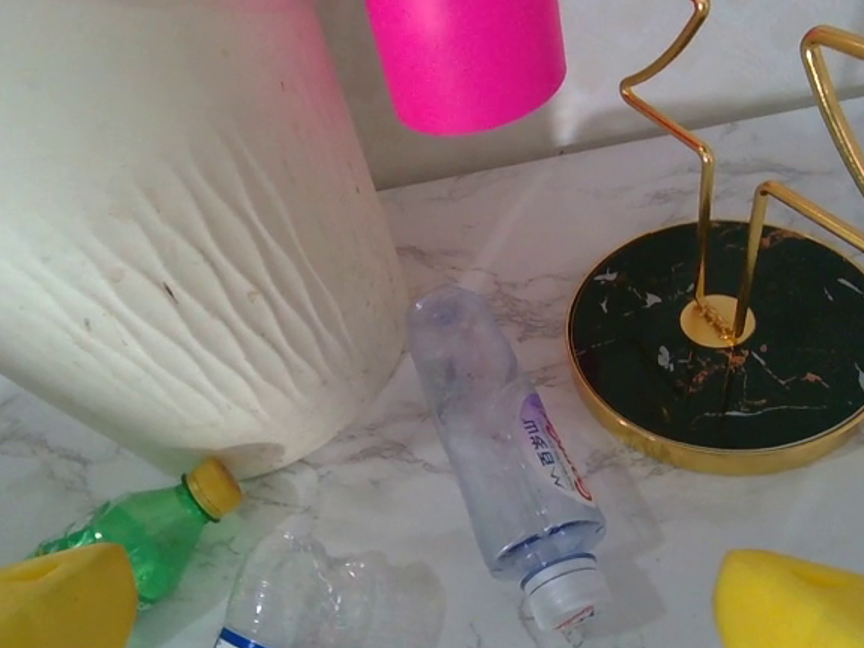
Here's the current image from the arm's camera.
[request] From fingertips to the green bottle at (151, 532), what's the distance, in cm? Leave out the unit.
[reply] 25.1
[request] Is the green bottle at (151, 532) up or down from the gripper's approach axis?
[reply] down
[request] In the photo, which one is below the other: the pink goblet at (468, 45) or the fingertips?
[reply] The fingertips.
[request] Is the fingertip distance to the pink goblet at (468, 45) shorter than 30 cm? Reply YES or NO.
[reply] YES.
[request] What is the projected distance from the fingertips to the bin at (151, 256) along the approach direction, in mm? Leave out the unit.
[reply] 144
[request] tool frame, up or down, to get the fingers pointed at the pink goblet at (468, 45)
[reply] up
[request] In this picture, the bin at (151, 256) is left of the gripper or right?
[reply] left
